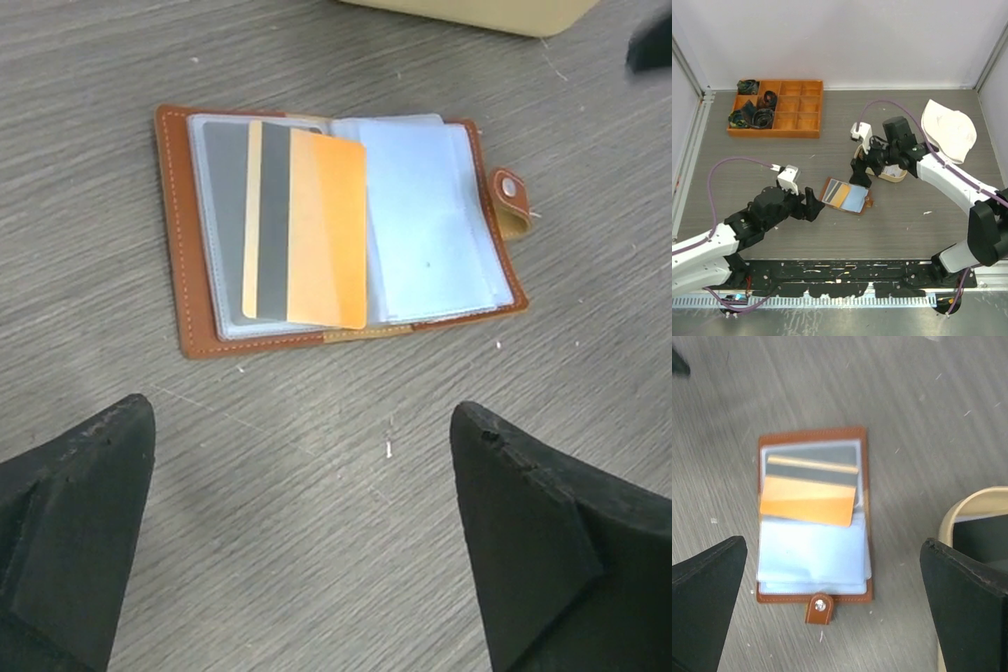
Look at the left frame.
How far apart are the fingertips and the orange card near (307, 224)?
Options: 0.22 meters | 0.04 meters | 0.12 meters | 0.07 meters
0.12 meters
